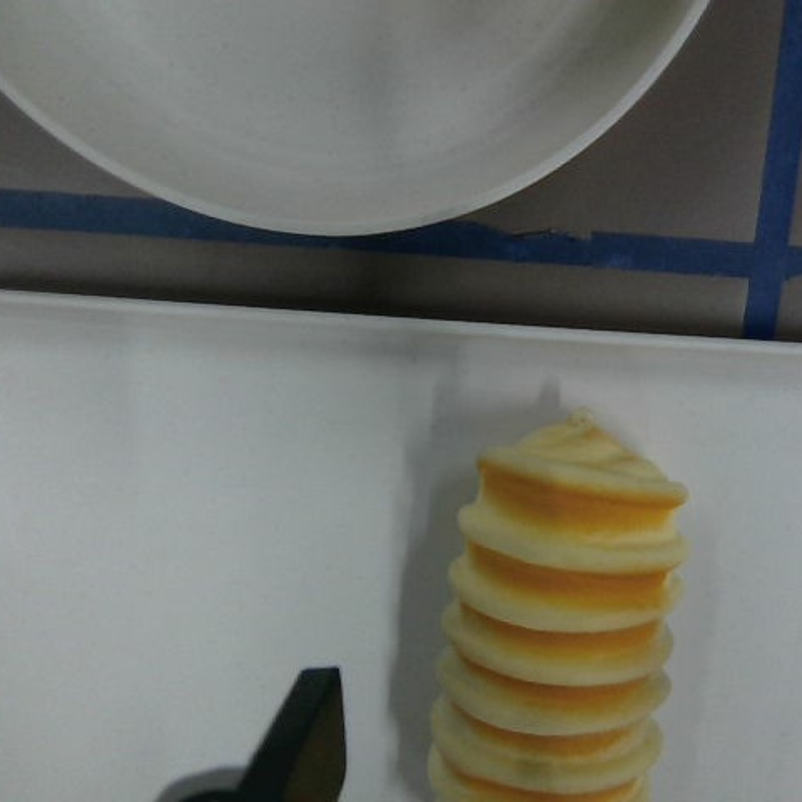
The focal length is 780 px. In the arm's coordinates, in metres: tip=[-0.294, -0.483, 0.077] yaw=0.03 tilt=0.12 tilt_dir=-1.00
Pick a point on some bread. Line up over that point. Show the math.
Bread: pixel (563, 602)
Going straight down, the gripper lands at: (555, 602)
Gap right in the image ≈ 0.003 m
Gap up in the image ≈ 0.000 m
Image right, in the arm's axes = (cos(yaw), sin(yaw)) = (cos(0.03), sin(0.03)) = (1.000, 0.030)
Image up, in the arm's axes = (-sin(yaw), cos(yaw)) = (-0.030, 1.000)
Move = gap right · image right + gap up · image up = 0.003 · (1.000, 0.030) + 0.000 · (-0.030, 1.000) = (0.003, 0.000) m
New position = tip + move = (-0.294, -0.483) + (0.003, 0.000) = (-0.291, -0.483) m
Distance to move = √(0.003² + 0.000²) = 0.003 m
Lined up before the move (within 0.02 m)? 0.003 < 0.02, so yes
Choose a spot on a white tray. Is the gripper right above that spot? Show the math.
White tray: pixel (179, 552)
Going straight down, the gripper lands at: (555, 602)
Gap right in the image ≈ -0.107 m
Gap up in the image ≈ 0.000 m
Image right, in the arm's axes = (cos(yaw), sin(yaw)) = (cos(0.03), sin(0.03)) = (1.000, 0.030)
Image up, in the arm's axes = (-sin(yaw), cos(yaw)) = (-0.030, 1.000)
Move = gap right · image right + gap up · image up = -0.107 · (1.000, 0.030) + 0.000 · (-0.030, 1.000) = (-0.107, -0.003) m
New position = tip + move = (-0.294, -0.483) + (-0.107, -0.003) = (-0.401, -0.486) m
Distance to move = √((-0.107)² + (-0.003)²) = 0.107 m
Lined up (within 0.02 m)? 0.107 ≥ 0.02, so no
